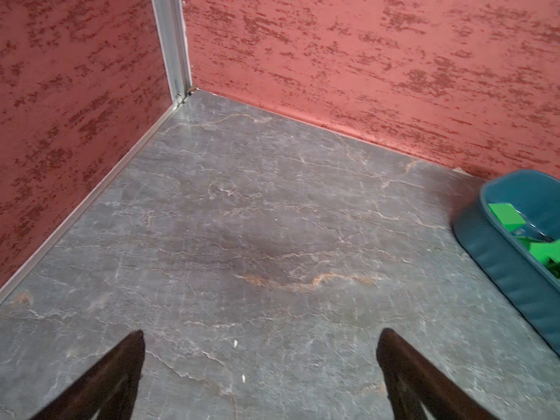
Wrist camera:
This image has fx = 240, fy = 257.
closer to viewer point x=4, y=125 vs point x=471, y=110 = point x=4, y=125
point x=395, y=61 distance to camera (centimeters) = 37.2
point x=37, y=298/point x=46, y=192 farther from lens = point x=46, y=192
point x=400, y=334 camera distance (centimeters) = 27.6
